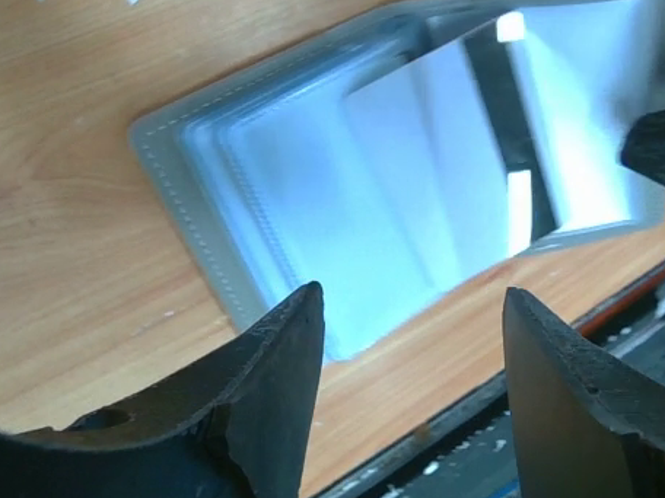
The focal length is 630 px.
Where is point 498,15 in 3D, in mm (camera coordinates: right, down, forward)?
(44, -63, 163)

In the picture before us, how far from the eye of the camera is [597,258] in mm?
280

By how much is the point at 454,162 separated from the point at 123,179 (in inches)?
3.71

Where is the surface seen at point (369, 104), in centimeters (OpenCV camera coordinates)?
(1.1, -4.0, 17.1)

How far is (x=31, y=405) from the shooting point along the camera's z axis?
0.617ft

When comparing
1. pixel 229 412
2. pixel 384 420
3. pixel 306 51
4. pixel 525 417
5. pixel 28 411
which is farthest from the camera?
pixel 384 420

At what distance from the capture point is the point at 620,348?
13.25 inches

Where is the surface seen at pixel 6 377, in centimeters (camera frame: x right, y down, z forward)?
(-8.5, 3.4, 18.0)

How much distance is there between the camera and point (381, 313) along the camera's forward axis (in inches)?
8.29

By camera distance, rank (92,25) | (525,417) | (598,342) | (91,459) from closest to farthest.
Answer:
1. (91,459)
2. (525,417)
3. (92,25)
4. (598,342)

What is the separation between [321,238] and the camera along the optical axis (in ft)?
0.607

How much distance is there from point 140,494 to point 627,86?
0.560ft

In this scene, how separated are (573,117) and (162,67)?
116 millimetres

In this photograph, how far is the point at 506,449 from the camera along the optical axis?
0.325 m

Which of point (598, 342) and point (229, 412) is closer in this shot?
point (229, 412)

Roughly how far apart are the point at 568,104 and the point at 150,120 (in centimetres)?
11.5

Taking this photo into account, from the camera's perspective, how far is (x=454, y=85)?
17.7 cm

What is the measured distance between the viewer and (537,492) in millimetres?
104

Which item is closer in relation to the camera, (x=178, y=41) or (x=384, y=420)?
(x=178, y=41)

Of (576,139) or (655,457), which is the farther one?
(576,139)

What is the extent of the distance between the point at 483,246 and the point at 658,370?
0.223m

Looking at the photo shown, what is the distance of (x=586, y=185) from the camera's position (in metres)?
0.196

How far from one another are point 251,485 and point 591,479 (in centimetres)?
4.3
